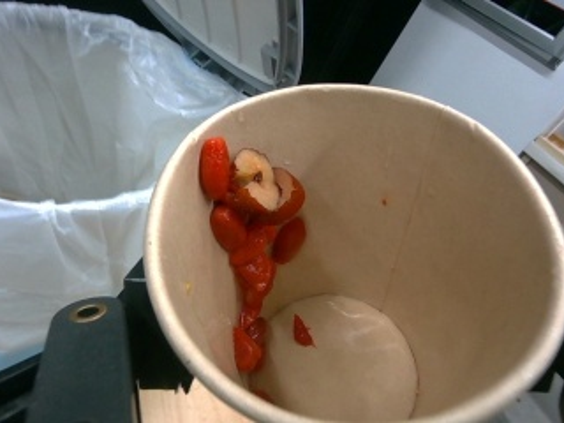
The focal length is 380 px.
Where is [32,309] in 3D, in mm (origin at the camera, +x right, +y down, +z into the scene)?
(-120, 47, 188)

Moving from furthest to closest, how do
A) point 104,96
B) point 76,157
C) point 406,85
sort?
1. point 406,85
2. point 76,157
3. point 104,96

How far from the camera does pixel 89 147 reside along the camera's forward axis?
1.220 feet

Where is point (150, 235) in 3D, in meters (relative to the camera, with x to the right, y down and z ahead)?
(-0.024, 0.004, 0.071)

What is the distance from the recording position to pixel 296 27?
8.15 inches

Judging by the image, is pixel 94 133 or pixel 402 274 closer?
pixel 402 274

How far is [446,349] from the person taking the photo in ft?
0.357

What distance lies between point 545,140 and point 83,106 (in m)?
1.341

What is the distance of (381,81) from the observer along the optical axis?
165.6 centimetres

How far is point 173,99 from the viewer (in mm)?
301

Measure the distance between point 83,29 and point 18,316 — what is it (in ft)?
0.736

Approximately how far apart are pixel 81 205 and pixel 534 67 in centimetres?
143.0

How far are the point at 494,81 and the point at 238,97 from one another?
1.302 meters

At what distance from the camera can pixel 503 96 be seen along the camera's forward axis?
4.172 feet

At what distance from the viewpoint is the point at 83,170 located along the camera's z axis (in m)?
0.389

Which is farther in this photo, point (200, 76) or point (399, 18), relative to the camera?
point (399, 18)

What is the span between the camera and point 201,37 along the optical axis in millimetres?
298

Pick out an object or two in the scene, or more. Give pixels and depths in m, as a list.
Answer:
- cup (416,265): 0.128 m
